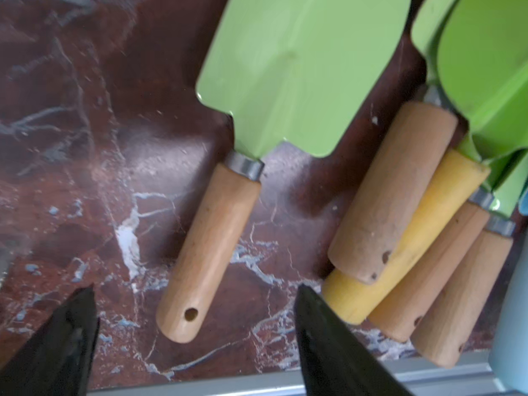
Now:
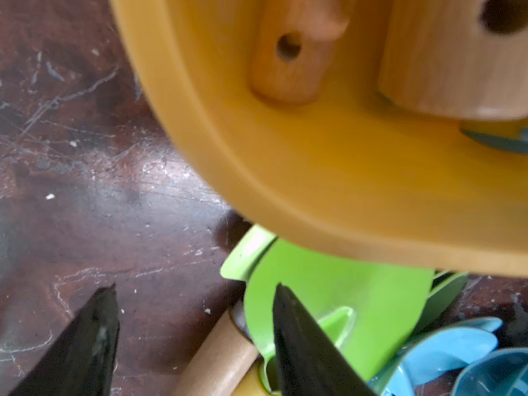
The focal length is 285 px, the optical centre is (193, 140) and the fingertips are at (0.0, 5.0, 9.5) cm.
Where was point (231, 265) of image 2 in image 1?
[421, 29]
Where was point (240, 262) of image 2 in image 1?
[429, 21]
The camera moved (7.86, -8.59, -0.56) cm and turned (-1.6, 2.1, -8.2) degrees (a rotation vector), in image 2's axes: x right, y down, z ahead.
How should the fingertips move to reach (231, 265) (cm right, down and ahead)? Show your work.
Match in image 1: (421, 29)
Lens distortion: small
Corrected for the turn = (421, 29) rotated by (1.6, -2.1, 8.2) degrees = (420, 56)
Parallax in y = 56 - 265 = -209 px
Pixels from centre = 56 - 140 = -84 px
Depth = (focal length × move down - pixels from centre × move ahead) / parallax = (285 × (-8.59) - (-84) × (-0.56)) / (-209) = (-2448.15 - 47.04) / (-209) = -2495.19 / (-209) = 11.9 cm
Right of the camera ≈ 1.6 cm
Down from the camera ≈ 5.0 cm
Offset = (right, down, depth) - fingertips = (1.6, 5.0, 11.9) - (0.0, 5.0, 9.5) = (1.6, 0.0, 2.4) cm
Between the fingers? no
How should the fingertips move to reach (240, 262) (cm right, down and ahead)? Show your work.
Match in image 1: (429, 21)
Lens distortion: small
Corrected for the turn = (429, 21) rotated by (1.6, -2.1, 8.2) degrees = (429, 49)
Parallax in y = 49 - 262 = -213 px
Pixels from centre = 49 - 140 = -91 px
Depth = (focal length × move down - pixels from centre × move ahead) / parallax = (285 × (-8.59) - (-91) × (-0.56)) / (-213) = (-2448.15 - 50.96) / (-213) = -2499.11 / (-213) = 11.7 cm
Right of the camera ≈ 2.0 cm
Down from the camera ≈ 4.7 cm
Offset = (right, down, depth) - fingertips = (2.0, 4.7, 11.7) - (0.0, 5.0, 9.5) = (2.0, -0.3, 2.2) cm
Between the fingers? no
